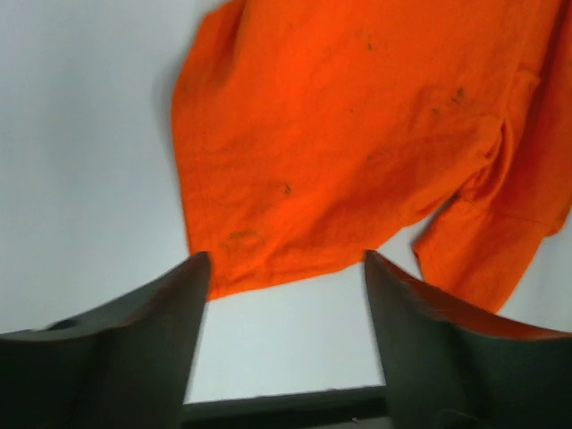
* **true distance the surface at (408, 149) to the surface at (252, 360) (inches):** 8.5
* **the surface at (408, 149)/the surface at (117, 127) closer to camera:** surface at (117, 127)
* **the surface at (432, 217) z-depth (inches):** 12.6
